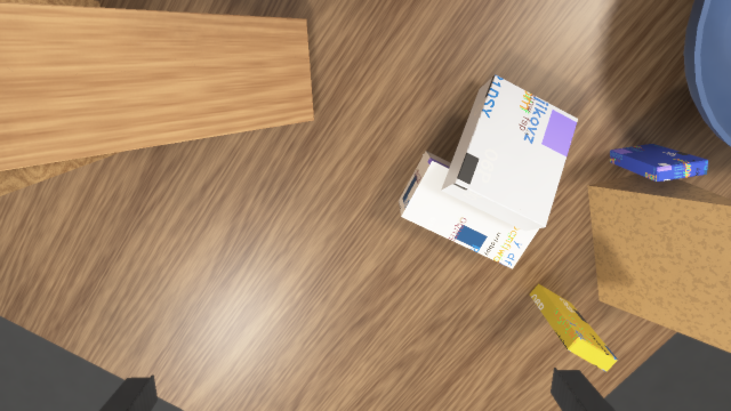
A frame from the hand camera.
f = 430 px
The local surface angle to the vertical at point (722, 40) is 86°.
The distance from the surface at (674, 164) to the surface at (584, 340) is 11 centimeters.
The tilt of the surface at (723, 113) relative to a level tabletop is 44°.
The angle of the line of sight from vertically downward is 19°.
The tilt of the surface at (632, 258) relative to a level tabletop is 62°.
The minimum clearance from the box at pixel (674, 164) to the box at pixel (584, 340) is 10 centimeters.
